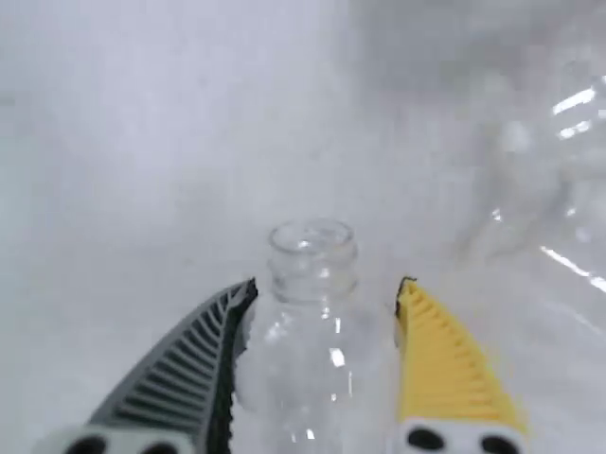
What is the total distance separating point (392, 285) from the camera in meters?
0.159

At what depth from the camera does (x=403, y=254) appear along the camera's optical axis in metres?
0.158

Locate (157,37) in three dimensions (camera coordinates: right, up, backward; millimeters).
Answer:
(-52, 67, -151)

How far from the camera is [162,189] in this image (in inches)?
6.31

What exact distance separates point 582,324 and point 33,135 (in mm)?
216

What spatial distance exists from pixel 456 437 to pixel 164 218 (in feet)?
0.398

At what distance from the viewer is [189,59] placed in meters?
0.152

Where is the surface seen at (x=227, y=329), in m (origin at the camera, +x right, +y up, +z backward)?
(-0.023, -0.031, -0.130)

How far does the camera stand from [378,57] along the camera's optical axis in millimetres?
146

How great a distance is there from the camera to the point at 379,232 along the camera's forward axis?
15.7 cm

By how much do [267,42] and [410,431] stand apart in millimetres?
127

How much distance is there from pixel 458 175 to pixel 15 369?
0.650 feet

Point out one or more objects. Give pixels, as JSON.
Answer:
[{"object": "clear bottle", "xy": [312, 331]}]

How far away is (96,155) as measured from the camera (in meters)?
0.161

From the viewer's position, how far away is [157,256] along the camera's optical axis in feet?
0.542
